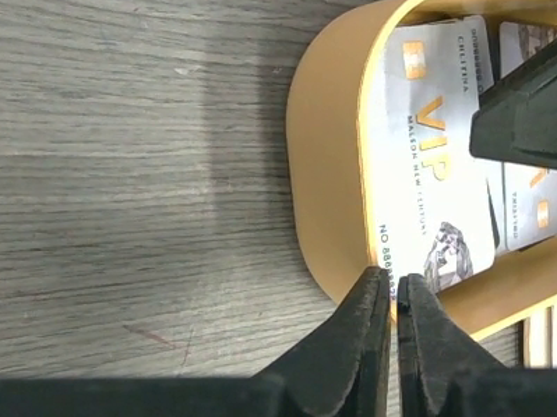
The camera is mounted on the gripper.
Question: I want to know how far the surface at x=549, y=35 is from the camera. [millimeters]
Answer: The depth is 203 millimeters.

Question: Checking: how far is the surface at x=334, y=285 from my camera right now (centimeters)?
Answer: Maybe 16.9 centimeters.

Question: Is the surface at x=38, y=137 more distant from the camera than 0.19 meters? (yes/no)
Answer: no

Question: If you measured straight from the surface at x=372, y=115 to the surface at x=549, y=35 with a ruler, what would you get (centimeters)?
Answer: They're about 8.7 centimeters apart.

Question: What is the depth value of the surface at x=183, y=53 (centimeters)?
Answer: Maybe 16.5 centimeters.

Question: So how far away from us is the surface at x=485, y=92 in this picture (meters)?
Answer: About 0.181 meters.

